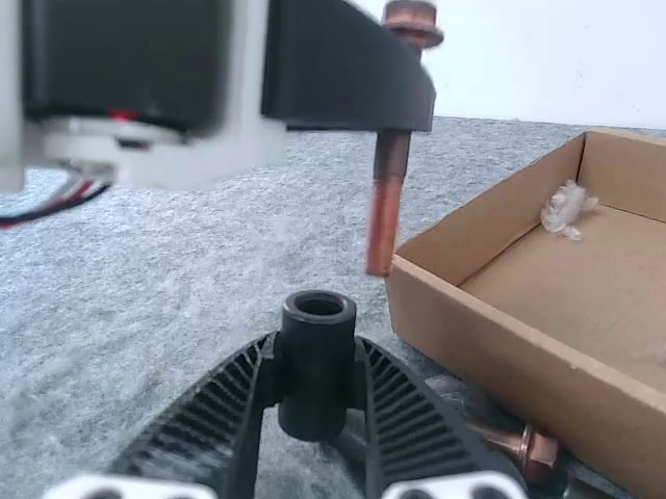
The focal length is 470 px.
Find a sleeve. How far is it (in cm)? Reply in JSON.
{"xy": [317, 374], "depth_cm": 11.4}
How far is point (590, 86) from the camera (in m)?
0.397
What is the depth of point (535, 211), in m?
0.243
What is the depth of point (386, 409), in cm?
9.4
